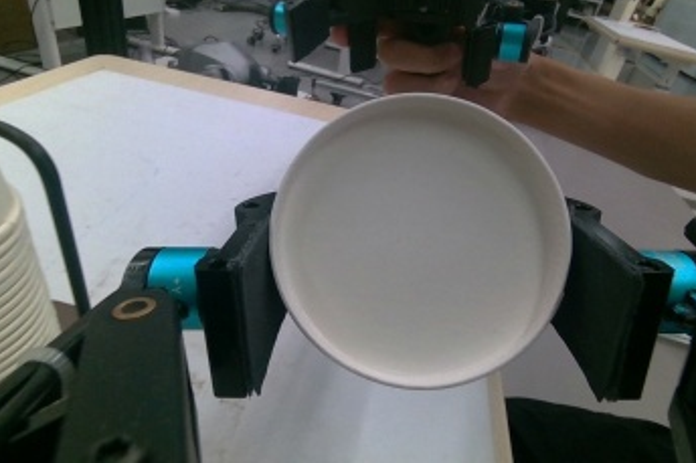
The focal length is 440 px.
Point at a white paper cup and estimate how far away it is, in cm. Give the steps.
Position in the image: (421, 237)
Endpoints: (272, 241), (569, 241)
Size in the image = 569 - 272 = 297 px
Actual size ≈ 5.8 cm
Distance = focal length · actual size / size in the image = 440 · 5.8 / 297 = 8.6 cm
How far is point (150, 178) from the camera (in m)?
0.400
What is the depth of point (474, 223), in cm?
8.8
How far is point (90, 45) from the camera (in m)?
1.198
